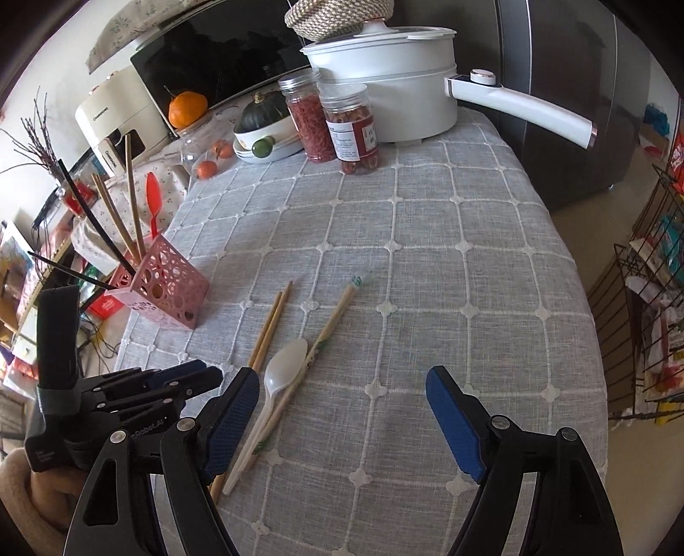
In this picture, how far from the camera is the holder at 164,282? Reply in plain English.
Estimated at 23.0 cm.
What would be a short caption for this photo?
Robot gripper over a table with utensils
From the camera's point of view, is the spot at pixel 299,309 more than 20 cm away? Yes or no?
yes
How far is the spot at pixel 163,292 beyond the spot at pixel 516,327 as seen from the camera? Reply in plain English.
Close to 4.3 cm.
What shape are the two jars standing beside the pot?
Cylindrical
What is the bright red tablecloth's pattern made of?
The tablecloth is grey, not red; it has a pale grid pattern
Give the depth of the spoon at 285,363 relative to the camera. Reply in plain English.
Somewhere near 21.1 cm.
